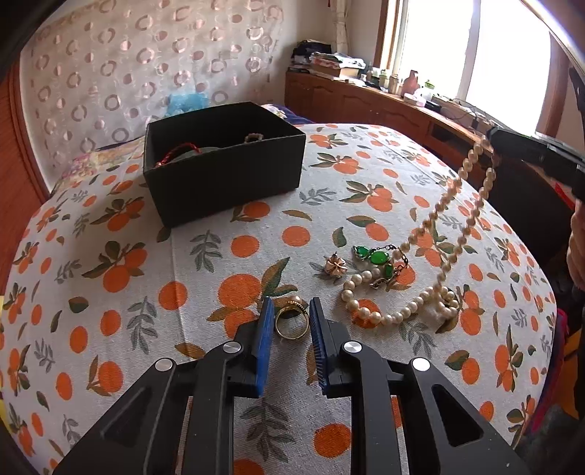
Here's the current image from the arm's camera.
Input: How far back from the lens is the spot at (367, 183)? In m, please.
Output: 0.229 m
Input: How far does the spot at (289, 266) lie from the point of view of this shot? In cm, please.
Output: 15.2 cm
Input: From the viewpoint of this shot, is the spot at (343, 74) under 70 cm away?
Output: No
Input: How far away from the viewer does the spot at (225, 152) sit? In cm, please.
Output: 14.2 cm
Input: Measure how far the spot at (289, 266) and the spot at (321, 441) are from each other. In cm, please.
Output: 11.2 cm
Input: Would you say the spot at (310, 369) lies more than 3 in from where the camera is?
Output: Yes
